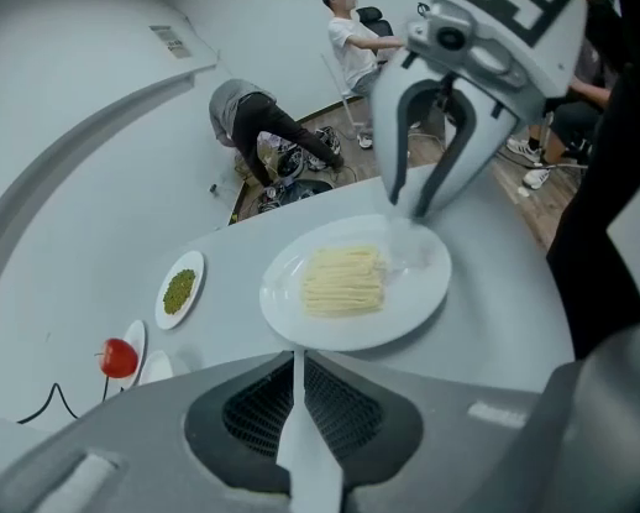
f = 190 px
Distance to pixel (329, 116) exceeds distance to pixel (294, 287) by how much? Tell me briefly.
Estimated 210 centimeters.
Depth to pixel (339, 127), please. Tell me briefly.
201 centimeters or so.
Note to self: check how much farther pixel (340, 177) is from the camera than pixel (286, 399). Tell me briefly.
144 centimeters behind.
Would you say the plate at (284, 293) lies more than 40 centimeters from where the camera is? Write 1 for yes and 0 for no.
0
